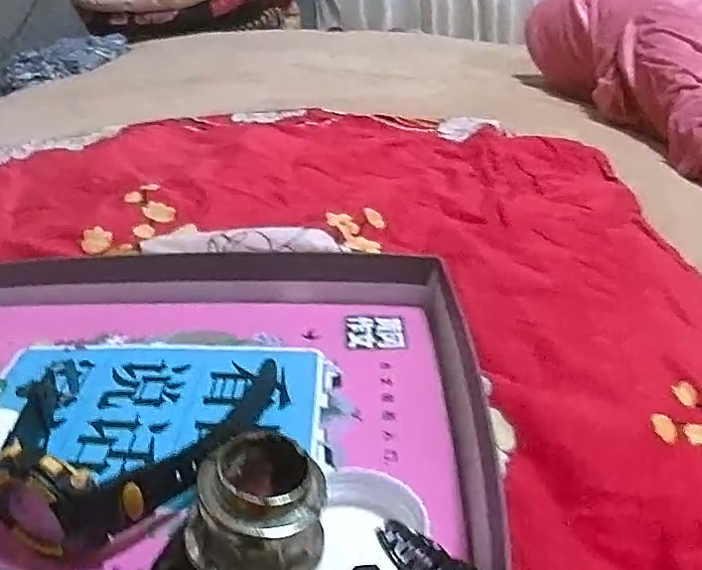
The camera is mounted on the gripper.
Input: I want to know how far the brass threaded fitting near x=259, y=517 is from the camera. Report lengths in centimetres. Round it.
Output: 15 centimetres
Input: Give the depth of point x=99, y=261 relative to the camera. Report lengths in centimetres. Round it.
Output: 35 centimetres
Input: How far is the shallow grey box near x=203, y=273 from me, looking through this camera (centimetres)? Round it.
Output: 35 centimetres
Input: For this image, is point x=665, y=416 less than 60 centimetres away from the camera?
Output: yes
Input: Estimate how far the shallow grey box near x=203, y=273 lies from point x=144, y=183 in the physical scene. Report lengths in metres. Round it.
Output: 0.18 metres
